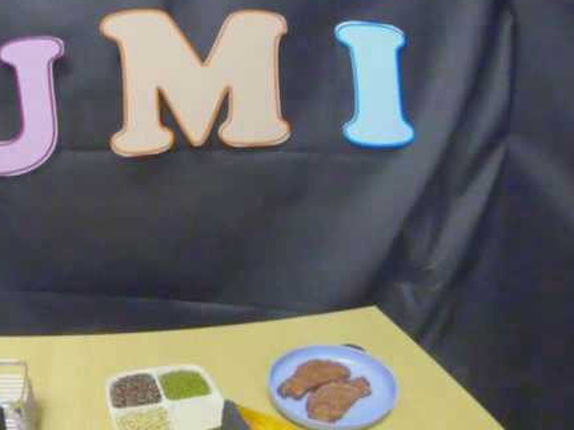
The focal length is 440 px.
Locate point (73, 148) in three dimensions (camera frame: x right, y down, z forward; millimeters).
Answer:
(-381, -148, 725)

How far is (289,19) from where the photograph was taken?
815 mm

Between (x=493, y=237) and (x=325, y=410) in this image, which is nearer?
(x=325, y=410)

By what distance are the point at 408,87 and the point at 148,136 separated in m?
0.595

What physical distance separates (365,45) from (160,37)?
17.19 inches

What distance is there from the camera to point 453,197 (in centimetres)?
106.0

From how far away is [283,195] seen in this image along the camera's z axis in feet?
2.929

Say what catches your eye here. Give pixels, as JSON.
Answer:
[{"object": "small wire basket", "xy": [8, 397]}]

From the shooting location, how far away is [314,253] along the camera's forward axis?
94.6 cm

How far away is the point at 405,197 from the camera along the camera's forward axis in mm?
984

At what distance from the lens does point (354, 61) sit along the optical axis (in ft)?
2.908

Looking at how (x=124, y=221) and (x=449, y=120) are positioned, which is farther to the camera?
(x=449, y=120)

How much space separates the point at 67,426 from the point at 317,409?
1.081 ft

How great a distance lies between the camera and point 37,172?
2.331ft

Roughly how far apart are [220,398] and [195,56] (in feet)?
2.192

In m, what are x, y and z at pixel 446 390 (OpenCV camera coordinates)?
(0.278, 0.297, 0.613)

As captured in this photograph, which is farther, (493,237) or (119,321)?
(493,237)

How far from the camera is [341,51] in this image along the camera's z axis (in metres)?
0.870
